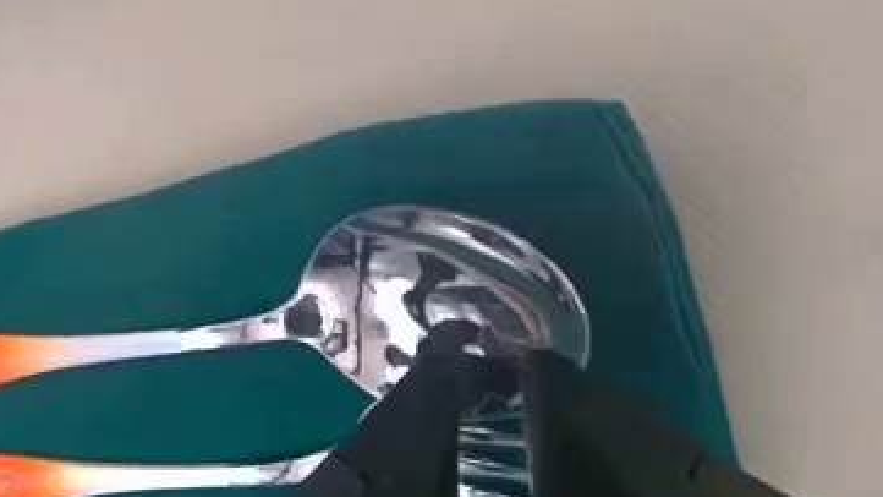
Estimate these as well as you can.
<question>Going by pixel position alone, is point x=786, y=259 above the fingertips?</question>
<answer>Yes</answer>
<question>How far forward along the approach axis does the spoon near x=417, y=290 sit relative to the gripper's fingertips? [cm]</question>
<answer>Around 4.0 cm</answer>
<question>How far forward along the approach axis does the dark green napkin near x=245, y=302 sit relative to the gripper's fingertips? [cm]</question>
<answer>Around 6.0 cm</answer>
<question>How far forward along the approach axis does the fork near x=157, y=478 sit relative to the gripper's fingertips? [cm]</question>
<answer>Around 6.5 cm</answer>
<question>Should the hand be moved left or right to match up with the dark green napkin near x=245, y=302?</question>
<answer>Left</answer>
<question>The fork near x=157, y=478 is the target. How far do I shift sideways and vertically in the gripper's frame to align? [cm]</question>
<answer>Left: 7.3 cm and down: 6.2 cm</answer>
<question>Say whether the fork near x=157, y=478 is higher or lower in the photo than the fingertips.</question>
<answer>Lower</answer>
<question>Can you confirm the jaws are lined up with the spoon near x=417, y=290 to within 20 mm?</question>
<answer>Yes</answer>
